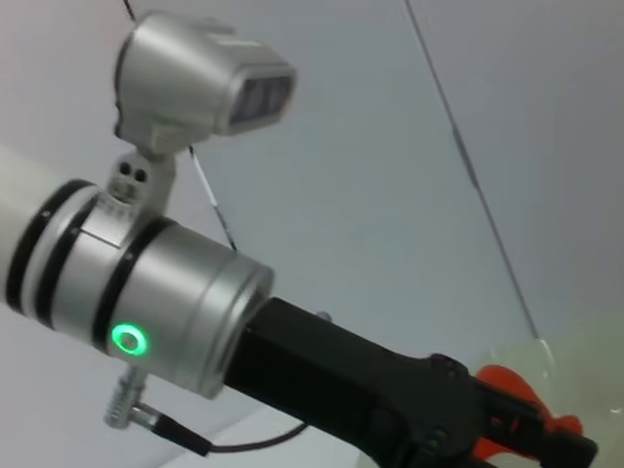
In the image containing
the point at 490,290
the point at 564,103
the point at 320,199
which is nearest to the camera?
the point at 564,103

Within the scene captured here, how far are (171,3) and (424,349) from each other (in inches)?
16.70

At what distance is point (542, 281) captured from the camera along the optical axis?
651 mm

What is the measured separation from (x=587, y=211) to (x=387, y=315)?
0.268m

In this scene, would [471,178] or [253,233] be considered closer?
[471,178]

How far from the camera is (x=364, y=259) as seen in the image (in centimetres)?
81.5

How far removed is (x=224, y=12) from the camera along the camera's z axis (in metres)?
0.844

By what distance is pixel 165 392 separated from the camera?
3.118 ft

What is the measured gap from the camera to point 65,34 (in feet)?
3.061

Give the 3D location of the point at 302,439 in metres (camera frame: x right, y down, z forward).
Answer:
(-0.009, 0.188, 0.810)

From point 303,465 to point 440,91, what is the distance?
1.057 feet

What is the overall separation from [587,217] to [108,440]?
0.553 metres

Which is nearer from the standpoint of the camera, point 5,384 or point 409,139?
point 409,139

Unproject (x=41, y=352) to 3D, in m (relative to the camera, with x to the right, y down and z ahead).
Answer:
(-0.263, 0.117, 0.897)

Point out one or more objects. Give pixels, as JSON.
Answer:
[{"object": "orange", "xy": [507, 389]}]

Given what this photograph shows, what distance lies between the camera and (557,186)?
0.610 meters

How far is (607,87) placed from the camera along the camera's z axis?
55.2 centimetres

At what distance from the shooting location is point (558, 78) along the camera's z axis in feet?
1.897
